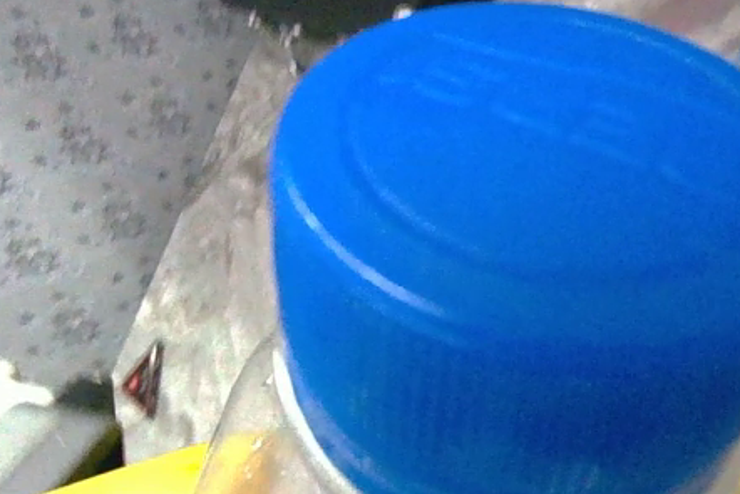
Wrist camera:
In the eye-in-hand camera, how far vertically is the blue cap at column 548, row 257 from the gripper's approach line? A rough figure will do.
=> 5cm up
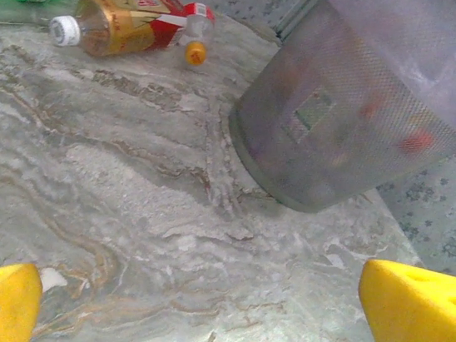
In the eye-in-hand camera, how far vertically is the small bottle at column 199, row 32 from the gripper's approach line? A rough figure will do.
=> 3cm up
